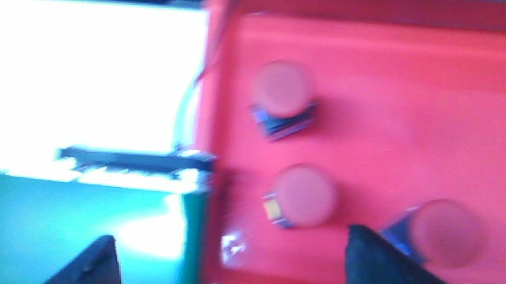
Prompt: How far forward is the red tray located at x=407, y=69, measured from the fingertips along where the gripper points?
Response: 244mm along the approach axis.

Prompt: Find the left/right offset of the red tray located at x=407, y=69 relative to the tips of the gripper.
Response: Around 138mm right.

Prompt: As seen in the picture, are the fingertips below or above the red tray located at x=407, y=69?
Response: The fingertips appear below the red tray located at x=407, y=69 in the picture.

